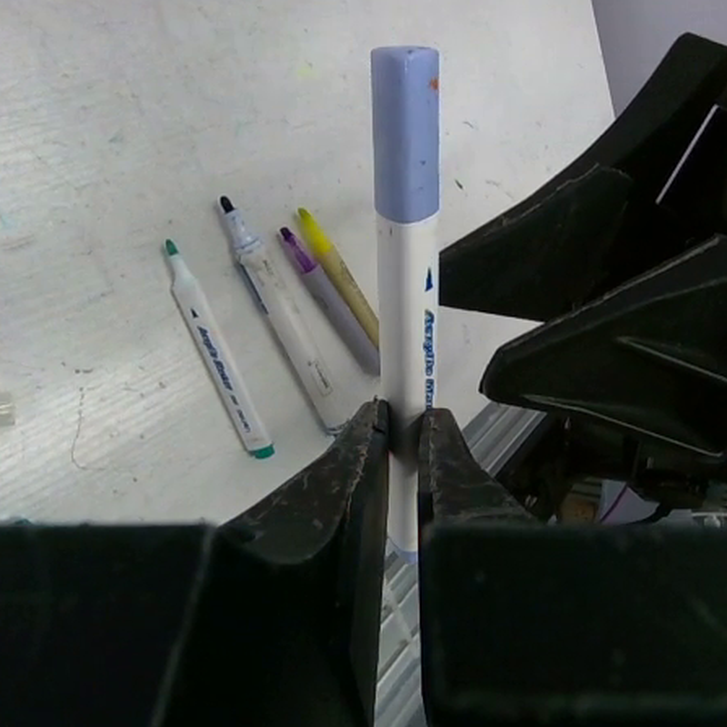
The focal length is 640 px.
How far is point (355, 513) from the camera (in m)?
0.09
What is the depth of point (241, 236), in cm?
29.8
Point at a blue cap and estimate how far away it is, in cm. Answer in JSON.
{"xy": [405, 74], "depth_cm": 11.0}
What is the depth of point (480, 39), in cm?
45.8
